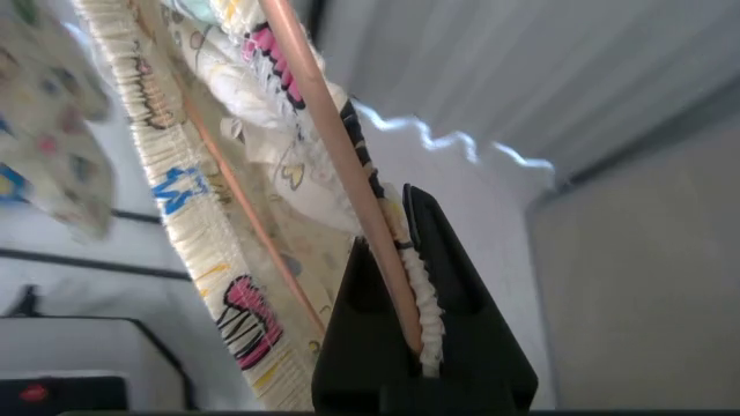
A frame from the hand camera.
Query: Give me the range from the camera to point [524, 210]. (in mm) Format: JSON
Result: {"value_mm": 1419}
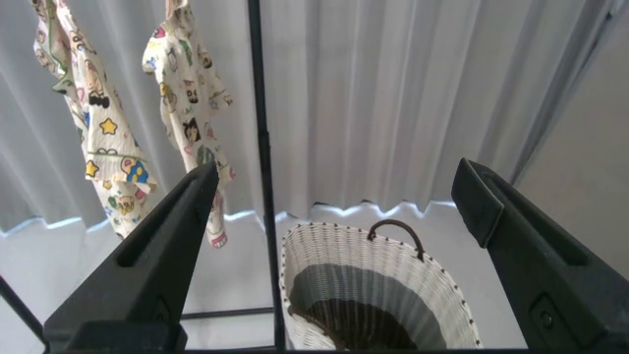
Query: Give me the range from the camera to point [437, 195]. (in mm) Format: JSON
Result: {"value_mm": 1587}
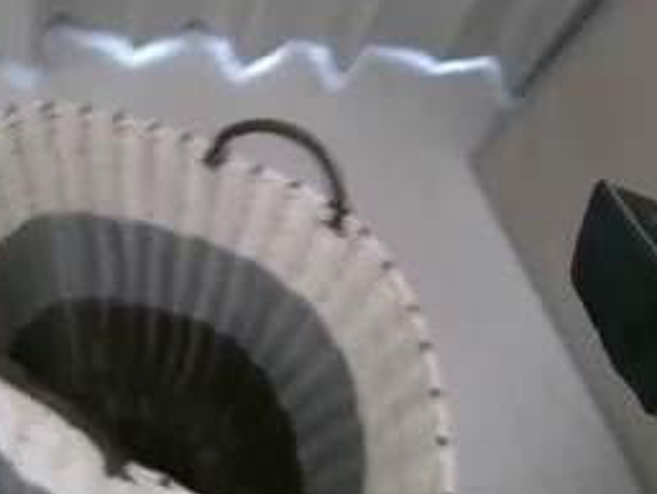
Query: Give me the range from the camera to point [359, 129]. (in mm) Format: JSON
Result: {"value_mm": 1498}
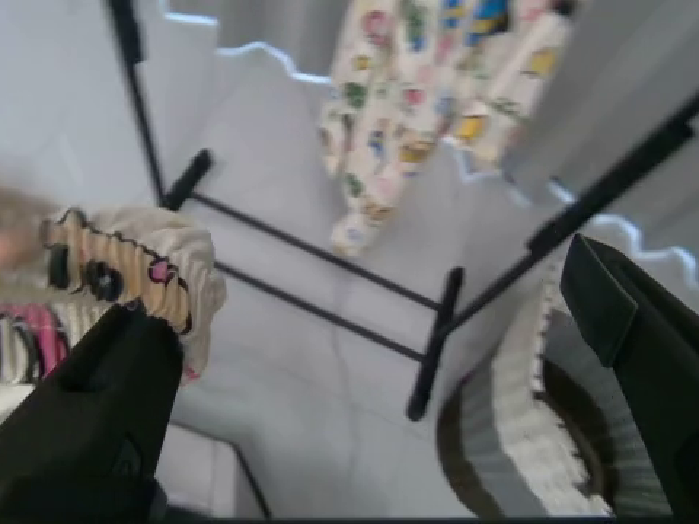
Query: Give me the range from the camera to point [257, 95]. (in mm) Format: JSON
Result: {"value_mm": 1323}
